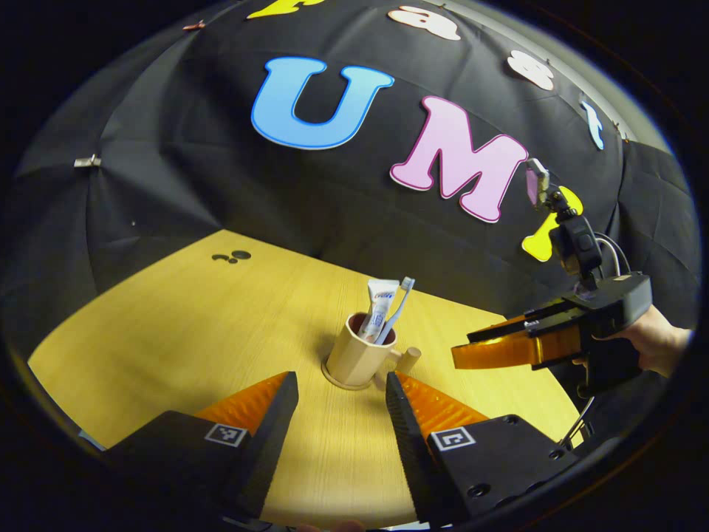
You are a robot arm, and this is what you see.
<question>Measure how far the cup at (359,355) and the desk at (170,325) are from each other. I need it in m.</question>
<answer>0.293</answer>
<question>How far back from the lens is the handle at (408,360), in m?</question>
<answer>0.322</answer>
<question>The point at (179,284) vs the desk at (170,325): is the first one nearer the camera? Reply YES or NO.</question>
<answer>NO.</answer>
<question>Would you say the toothpaste at (380,307) or the point at (278,228) is farther from the camera?</question>
<answer>point at (278,228)</answer>
<question>Now find how far the handle at (408,360) is from the toothpaste at (380,307). I need it in m.</question>
<answer>0.125</answer>
<question>Can you tell me whether the cup at (359,355) or the point at (241,253) is closer to the camera?</question>
<answer>cup at (359,355)</answer>
<question>If I'm looking through this camera, how far away is the point at (173,173), in m?</question>
<answer>0.468</answer>
<question>farther from camera: the point at (315,179) than the point at (312,314)? Reply YES or NO.</question>
<answer>YES.</answer>
